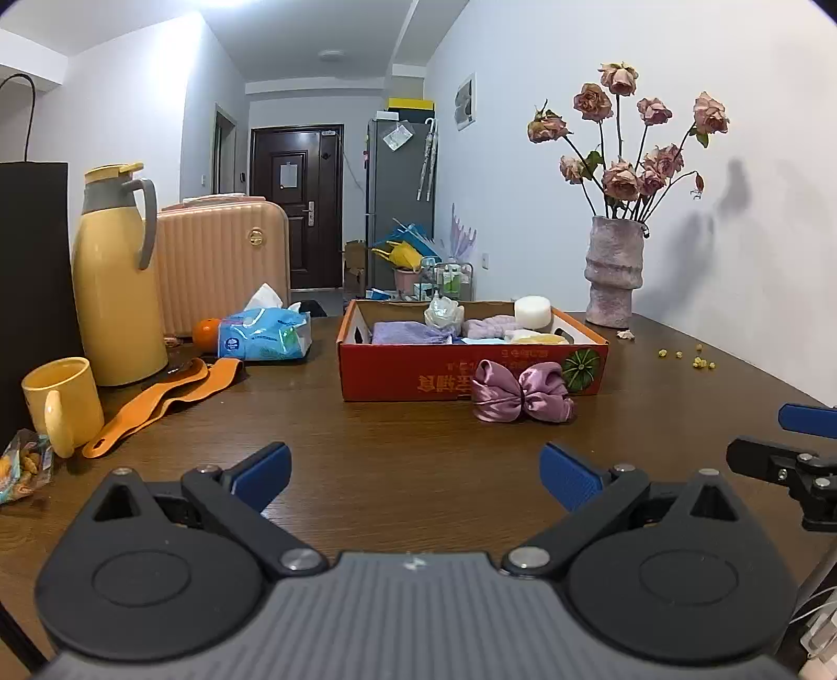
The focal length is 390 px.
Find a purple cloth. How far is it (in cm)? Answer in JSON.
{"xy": [408, 332], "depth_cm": 57.2}
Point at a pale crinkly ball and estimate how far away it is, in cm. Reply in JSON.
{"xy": [444, 314], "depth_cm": 58.0}
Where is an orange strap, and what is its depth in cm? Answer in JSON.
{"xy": [138, 410], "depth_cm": 36.7}
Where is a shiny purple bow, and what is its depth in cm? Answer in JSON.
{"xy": [520, 392], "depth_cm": 39.6}
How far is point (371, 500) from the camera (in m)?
0.283
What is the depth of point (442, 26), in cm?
226.2
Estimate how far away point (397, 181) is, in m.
2.968
